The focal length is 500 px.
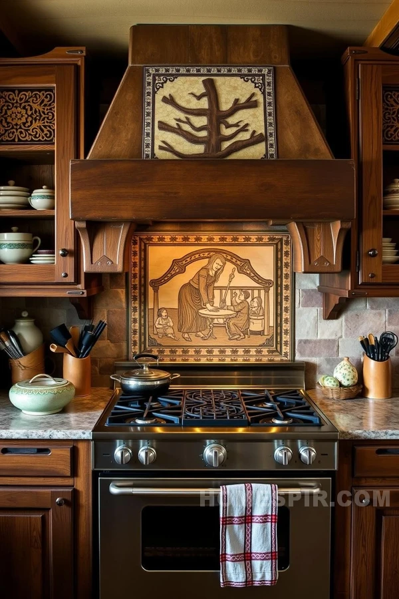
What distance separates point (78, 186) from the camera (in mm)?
2045

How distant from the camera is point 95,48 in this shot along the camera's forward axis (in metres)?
2.40

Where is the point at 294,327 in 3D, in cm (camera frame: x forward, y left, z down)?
(259, -49, 15)

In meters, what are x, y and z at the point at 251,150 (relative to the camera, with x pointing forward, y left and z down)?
(2.11, -0.22, -0.62)

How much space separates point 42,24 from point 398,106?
1.59 metres

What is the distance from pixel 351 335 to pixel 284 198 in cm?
92

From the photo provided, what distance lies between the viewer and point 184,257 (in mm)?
2568

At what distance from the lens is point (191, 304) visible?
2.58m

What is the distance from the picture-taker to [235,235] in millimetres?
2562

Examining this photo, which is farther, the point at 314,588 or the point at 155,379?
the point at 155,379

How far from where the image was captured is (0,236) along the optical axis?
2.22 metres

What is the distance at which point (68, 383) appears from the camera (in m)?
2.19

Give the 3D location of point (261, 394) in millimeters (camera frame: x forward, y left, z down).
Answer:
(2426, -300, 457)

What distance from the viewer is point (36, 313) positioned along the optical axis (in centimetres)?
261

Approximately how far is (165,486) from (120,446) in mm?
224

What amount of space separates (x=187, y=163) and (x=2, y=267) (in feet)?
3.05

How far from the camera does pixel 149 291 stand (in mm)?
2582

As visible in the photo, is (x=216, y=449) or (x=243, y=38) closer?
(x=216, y=449)

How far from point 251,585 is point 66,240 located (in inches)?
61.3

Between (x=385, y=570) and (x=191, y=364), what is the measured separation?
121 centimetres
